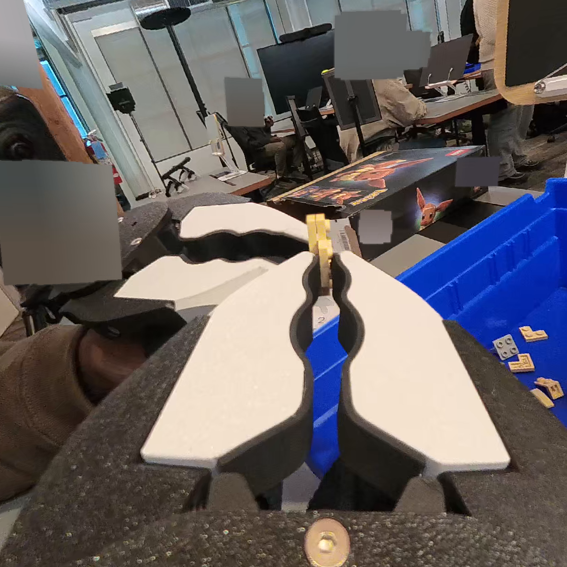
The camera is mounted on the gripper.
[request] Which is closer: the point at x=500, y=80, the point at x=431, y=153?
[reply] The point at x=500, y=80.
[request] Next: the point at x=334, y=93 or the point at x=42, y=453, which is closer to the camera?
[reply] The point at x=42, y=453.
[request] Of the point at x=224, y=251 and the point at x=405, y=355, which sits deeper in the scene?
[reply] The point at x=224, y=251.
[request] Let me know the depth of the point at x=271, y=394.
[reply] 76 mm.
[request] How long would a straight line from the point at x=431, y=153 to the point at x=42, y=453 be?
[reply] 645 mm.
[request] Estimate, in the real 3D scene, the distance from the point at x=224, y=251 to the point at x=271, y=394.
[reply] 130 mm.
